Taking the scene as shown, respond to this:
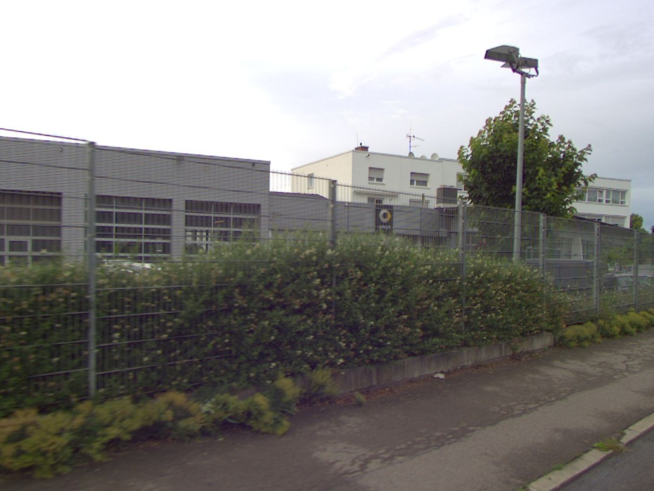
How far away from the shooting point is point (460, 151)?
13444 mm

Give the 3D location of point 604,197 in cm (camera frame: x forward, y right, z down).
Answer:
(6415, 3123, -522)

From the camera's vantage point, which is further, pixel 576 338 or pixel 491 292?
pixel 576 338

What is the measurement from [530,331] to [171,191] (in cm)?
2198

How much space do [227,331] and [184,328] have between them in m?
0.40

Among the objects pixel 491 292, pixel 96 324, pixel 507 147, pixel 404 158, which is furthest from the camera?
pixel 404 158

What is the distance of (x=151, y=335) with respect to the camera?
4252mm

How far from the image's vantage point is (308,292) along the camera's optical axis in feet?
17.5

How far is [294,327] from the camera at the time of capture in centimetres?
508

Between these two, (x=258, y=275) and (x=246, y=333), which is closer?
(x=246, y=333)

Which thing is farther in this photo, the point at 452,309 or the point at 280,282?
the point at 452,309

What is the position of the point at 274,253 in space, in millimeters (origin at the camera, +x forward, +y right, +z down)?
(5112, -509, 74)

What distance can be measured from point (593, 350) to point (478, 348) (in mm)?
2601

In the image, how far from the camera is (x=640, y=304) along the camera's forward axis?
12873 mm

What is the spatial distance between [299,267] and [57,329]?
2239 mm

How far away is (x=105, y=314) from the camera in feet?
13.1

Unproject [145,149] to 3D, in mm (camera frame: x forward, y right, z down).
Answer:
(26479, -9035, -4590)

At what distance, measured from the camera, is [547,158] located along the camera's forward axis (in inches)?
568

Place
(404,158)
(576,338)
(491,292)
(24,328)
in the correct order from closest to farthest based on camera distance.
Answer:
(24,328) < (491,292) < (576,338) < (404,158)

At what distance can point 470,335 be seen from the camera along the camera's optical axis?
733cm

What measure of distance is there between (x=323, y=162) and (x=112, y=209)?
28365 millimetres

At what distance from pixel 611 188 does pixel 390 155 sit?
30.9m

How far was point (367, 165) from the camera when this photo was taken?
47.9 meters
